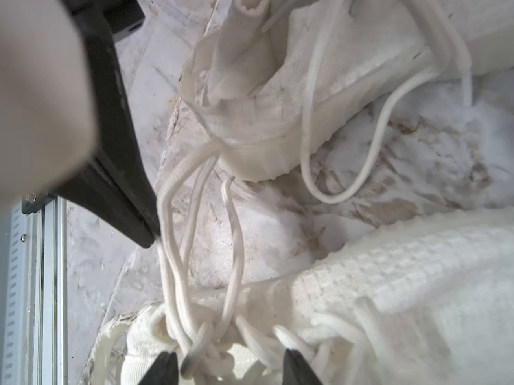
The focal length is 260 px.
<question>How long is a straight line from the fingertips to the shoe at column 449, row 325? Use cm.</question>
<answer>8.4</answer>
